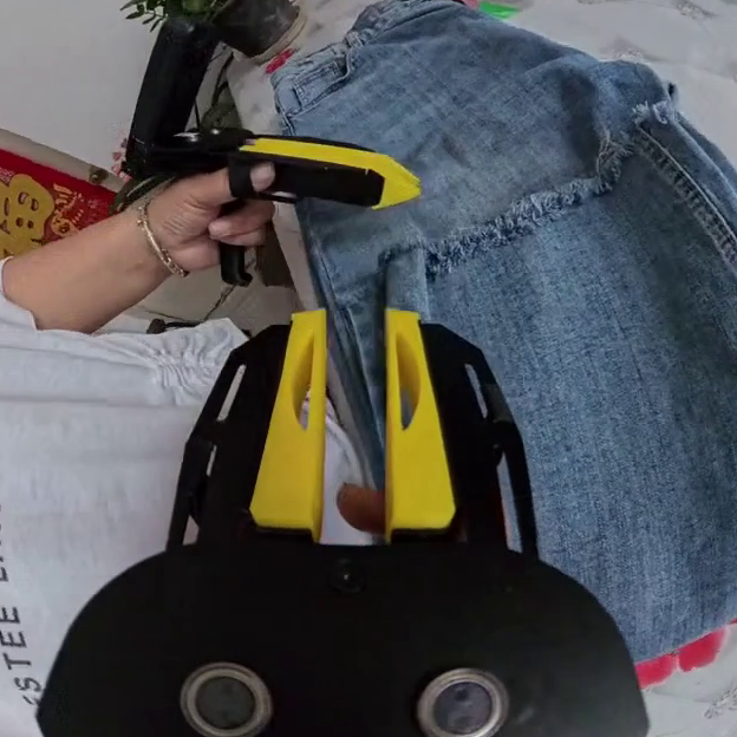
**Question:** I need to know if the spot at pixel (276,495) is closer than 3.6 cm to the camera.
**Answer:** Nope.

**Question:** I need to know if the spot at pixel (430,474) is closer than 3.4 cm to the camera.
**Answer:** Nope.

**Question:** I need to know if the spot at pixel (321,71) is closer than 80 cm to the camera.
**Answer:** Yep.

